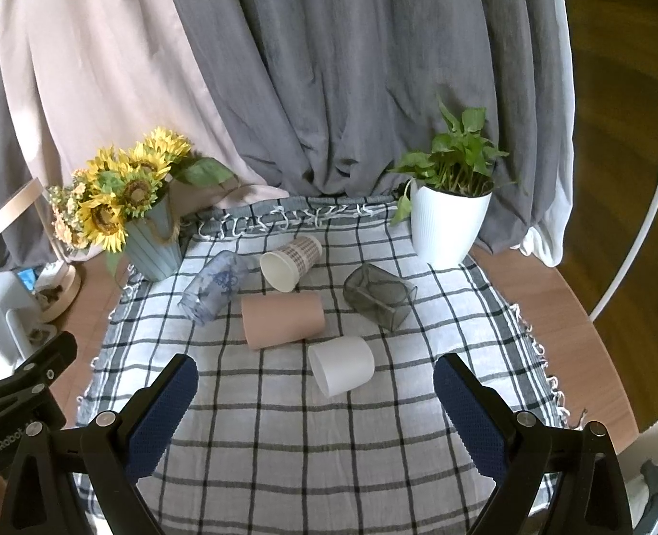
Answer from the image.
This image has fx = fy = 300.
The z-distance from the camera to the pink cup seen at (283, 319) is thirty-eight centimetres.
The z-distance from the camera to the checked cloth seen at (310, 470) is twenty-eight centimetres.
The z-distance from the camera to the white cup seen at (342, 364) is thirty-two centimetres.
The z-distance from the camera to the surface at (420, 316) is forty-three centimetres.
The z-distance from the camera to the surface at (106, 421) is six centimetres.
The z-distance from the camera to the surface at (466, 473) is twenty-five centimetres.
The camera depth at the surface at (277, 429) is thirty-two centimetres.
The pink cup seen at (283, 319) lies at a distance from the white cup seen at (342, 364) of about ten centimetres.
